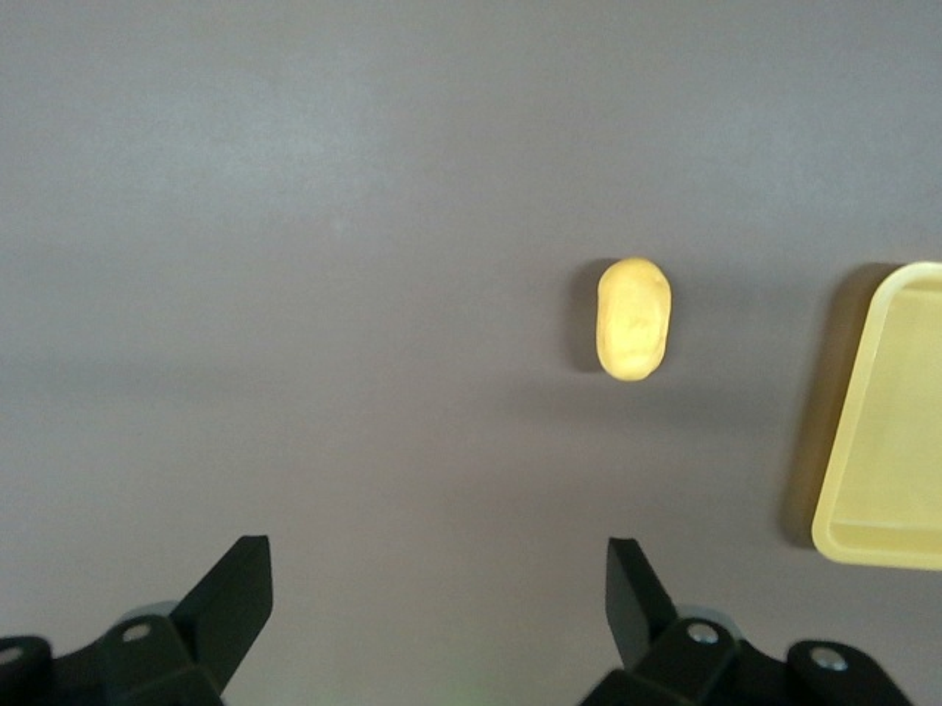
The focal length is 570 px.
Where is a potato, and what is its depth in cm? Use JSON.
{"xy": [632, 321], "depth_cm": 40.6}
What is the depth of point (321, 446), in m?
0.50
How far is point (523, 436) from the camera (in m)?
0.49
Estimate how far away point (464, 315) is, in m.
0.47
